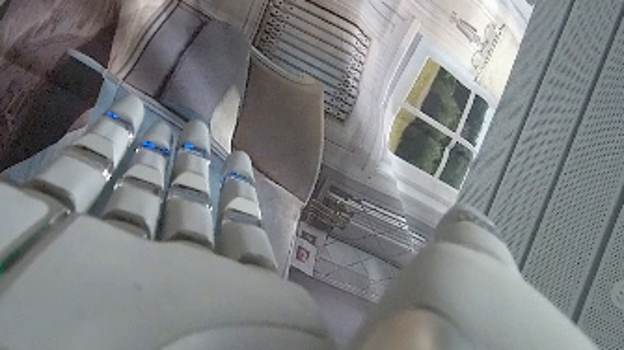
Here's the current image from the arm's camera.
> What's the camera's distance to pixel (436, 153)?
A: 1.7 feet
B: 2.6 feet
B
> Report the depth value at pixel (608, 157).
A: 29.7 feet
B: 4.5 feet
C: 15.9 feet
D: 8.5 feet
B
> Would you say pixel (516, 133) lies more than 10 feet from where the camera is?
A: Yes
B: No
B
> Is pixel (505, 43) nearer the camera than pixel (542, 94), or is it the reverse?
A: pixel (505, 43)
B: pixel (542, 94)
A
> Give the depth of pixel (505, 129) relative to the camera.
A: 3.0 feet
B: 5.5 feet
B
